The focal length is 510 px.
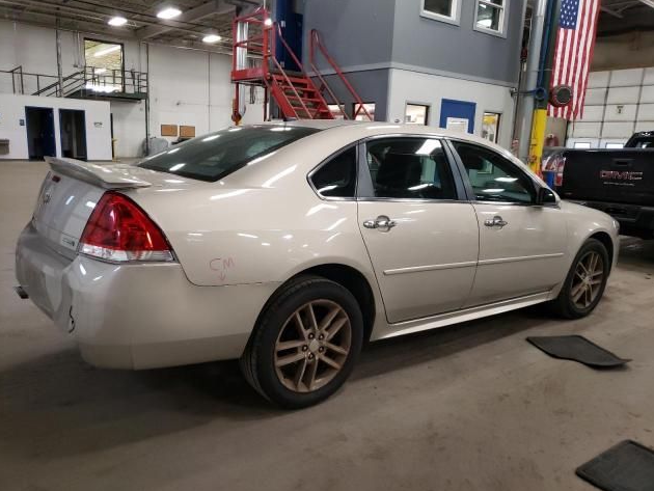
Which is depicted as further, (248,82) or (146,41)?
(146,41)

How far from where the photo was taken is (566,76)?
32.4ft

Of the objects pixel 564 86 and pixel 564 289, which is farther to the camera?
pixel 564 86

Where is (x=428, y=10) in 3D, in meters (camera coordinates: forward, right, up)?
(8.97, 1.77, 4.11)

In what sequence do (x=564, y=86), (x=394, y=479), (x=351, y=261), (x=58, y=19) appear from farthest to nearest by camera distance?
(x=58, y=19), (x=564, y=86), (x=351, y=261), (x=394, y=479)

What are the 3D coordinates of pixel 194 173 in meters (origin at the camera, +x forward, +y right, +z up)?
(2.74, -0.71, 0.38)

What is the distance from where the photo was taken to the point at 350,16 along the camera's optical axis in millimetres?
9238

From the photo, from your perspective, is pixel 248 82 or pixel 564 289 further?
pixel 248 82

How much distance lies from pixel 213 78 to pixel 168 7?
344 inches

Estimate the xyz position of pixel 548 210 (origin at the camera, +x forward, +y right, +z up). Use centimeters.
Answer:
(381, 165, 26)

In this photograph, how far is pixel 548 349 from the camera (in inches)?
143

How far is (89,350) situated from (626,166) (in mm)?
6335

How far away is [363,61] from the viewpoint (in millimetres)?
9041

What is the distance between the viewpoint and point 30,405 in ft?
8.63

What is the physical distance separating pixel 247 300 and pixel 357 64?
25.3 ft

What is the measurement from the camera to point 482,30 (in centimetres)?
958

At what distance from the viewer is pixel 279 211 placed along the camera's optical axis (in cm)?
246

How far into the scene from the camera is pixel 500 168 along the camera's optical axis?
367 centimetres

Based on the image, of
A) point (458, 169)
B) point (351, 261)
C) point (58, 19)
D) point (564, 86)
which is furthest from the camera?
point (58, 19)

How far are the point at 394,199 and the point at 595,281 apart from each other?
8.26 ft

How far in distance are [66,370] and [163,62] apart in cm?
2603

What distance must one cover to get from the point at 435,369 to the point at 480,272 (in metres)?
0.69

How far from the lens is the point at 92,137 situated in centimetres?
2226
